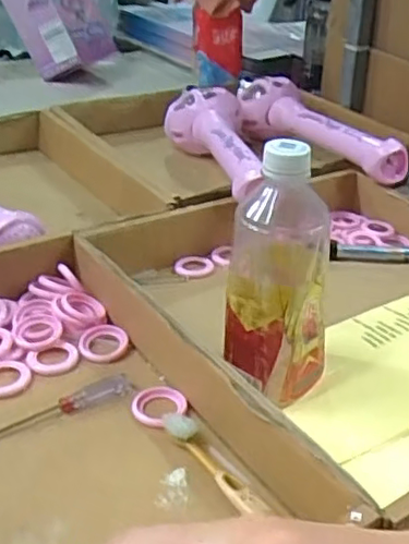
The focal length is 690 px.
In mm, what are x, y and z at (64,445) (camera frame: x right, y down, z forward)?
(-88, 110, 454)

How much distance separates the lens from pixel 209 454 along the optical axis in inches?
17.85

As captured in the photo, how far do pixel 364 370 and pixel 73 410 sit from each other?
0.705 feet

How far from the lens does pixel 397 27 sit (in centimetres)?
86.0

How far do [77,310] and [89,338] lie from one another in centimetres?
3.0

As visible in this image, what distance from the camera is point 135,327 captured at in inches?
21.38

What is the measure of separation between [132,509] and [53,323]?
187 mm

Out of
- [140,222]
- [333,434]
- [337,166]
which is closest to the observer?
[333,434]

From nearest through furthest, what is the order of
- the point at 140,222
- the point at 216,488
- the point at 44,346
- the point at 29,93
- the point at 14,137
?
the point at 216,488 < the point at 44,346 < the point at 140,222 < the point at 14,137 < the point at 29,93

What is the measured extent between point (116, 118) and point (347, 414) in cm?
62.1

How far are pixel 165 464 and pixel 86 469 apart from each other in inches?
1.89

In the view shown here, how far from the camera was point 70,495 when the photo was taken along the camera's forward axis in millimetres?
419

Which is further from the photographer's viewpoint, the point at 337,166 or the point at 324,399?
the point at 337,166

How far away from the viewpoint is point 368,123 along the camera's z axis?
91.1cm

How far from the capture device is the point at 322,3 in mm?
1044

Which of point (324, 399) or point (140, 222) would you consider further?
point (140, 222)

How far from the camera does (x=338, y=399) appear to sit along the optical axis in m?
0.501

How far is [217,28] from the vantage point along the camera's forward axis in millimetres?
1012

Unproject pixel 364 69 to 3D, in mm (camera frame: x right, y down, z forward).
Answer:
(225, -285, 936)

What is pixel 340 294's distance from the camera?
0.623m

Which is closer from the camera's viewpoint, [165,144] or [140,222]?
[140,222]

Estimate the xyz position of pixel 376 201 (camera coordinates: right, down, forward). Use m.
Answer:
(0.192, -0.079, 0.750)

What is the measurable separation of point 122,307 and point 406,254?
1.016 feet
